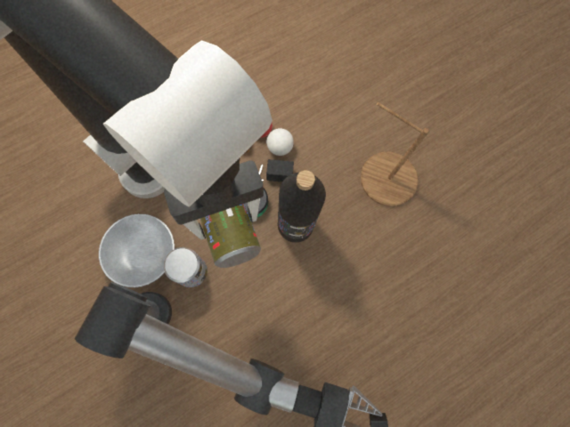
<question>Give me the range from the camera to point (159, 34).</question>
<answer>43.4 inches</answer>
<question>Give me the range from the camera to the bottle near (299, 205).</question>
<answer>27.8 inches</answer>
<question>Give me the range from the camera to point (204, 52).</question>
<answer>12.4 inches</answer>
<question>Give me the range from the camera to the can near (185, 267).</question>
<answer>32.0 inches</answer>
